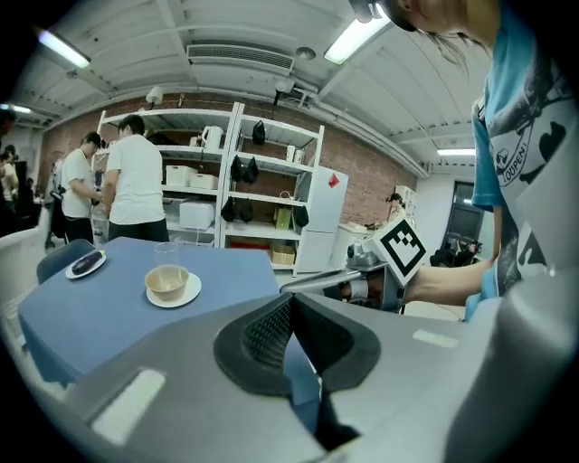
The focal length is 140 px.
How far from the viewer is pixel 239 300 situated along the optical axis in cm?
32.3

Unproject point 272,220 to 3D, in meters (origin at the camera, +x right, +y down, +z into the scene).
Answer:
(-0.279, -0.117, 2.093)

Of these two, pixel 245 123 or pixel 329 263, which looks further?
pixel 329 263

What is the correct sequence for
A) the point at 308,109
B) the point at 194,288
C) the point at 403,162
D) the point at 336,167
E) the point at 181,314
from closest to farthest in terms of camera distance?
1. the point at 181,314
2. the point at 194,288
3. the point at 308,109
4. the point at 336,167
5. the point at 403,162

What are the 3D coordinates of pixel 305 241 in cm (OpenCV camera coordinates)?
(18.9, 18.5, 175.1)

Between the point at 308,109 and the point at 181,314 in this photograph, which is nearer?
the point at 181,314

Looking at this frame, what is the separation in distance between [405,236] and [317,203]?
1.555 m

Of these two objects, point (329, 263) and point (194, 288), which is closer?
point (194, 288)

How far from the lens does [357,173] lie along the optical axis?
2.410 metres

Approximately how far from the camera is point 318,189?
1601 mm

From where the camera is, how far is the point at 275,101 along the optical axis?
1.348 meters

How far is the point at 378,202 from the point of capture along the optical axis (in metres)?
2.778

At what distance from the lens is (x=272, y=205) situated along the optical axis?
6.696 ft

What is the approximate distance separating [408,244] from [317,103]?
7.258 ft

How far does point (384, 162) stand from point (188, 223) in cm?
374.9

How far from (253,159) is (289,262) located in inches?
50.88

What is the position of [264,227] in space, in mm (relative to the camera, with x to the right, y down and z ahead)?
(-343, -4, 1766)

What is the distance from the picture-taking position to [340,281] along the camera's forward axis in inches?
5.50

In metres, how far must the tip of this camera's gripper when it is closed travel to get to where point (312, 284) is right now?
0.039

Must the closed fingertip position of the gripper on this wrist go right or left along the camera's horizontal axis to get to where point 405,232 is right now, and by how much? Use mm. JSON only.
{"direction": "right", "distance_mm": 128}

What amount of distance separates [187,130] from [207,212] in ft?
4.377

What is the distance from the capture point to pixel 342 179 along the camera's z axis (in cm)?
166.4

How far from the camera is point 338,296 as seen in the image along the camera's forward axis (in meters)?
0.138

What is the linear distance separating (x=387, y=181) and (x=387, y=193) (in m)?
0.302

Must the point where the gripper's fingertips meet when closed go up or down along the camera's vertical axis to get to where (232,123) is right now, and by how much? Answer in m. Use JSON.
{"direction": "up", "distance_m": 1.099}

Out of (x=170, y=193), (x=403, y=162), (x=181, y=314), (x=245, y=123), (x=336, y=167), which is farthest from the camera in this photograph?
(x=403, y=162)

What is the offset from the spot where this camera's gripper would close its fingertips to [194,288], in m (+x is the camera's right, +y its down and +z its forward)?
(-0.272, 0.112, 0.199)
